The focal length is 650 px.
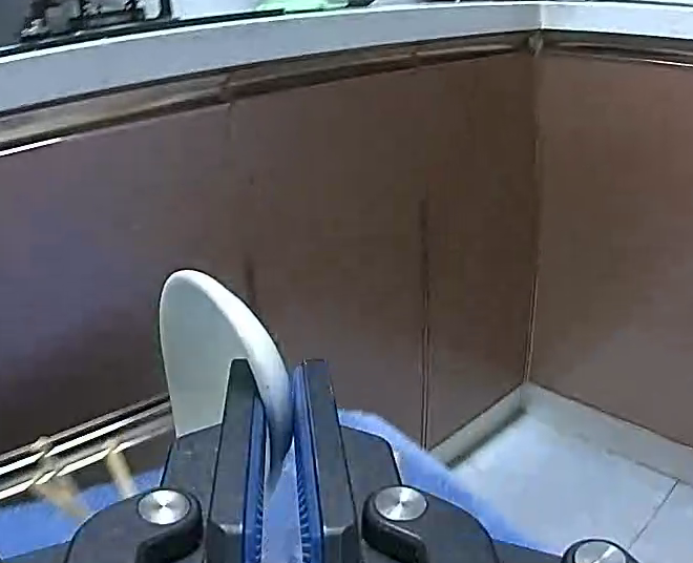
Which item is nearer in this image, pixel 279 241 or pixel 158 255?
pixel 158 255

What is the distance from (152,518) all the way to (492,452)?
121.1 centimetres

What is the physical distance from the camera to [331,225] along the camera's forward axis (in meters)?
0.79

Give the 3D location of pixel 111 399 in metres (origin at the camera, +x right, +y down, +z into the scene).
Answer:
(-0.244, 0.129, 0.642)

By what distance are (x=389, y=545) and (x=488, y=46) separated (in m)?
0.93

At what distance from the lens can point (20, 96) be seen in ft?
1.58

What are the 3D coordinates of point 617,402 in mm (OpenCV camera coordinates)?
(506, 232, 1115)

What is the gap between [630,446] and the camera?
1.12 metres

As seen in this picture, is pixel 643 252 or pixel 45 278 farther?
pixel 643 252

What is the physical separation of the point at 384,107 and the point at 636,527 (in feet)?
2.67

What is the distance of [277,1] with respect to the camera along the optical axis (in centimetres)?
107.6

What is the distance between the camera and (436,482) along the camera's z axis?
0.49 m

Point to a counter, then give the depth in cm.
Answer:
[287, 32], 64.7 cm

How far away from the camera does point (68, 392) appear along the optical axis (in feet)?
1.98

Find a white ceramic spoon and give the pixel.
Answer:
(213, 347)

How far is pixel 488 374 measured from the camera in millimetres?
1161

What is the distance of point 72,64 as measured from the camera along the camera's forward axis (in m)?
0.51

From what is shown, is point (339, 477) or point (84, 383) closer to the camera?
point (339, 477)

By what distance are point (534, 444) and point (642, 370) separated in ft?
0.90
